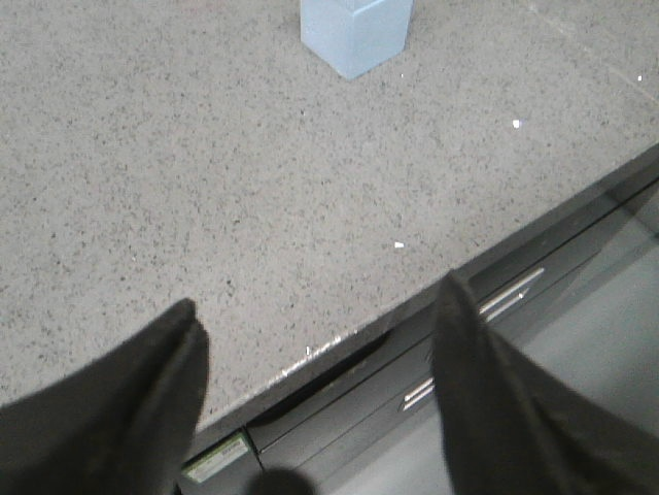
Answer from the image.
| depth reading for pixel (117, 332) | 27.7 centimetres. |
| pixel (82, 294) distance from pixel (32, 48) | 23.0 centimetres. |
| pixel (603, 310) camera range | 128.4 centimetres. |
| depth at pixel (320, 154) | 35.0 centimetres. |
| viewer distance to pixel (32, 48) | 40.0 centimetres. |
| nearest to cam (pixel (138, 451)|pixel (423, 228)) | Pixel (138, 451). |
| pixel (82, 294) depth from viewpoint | 28.9 centimetres. |
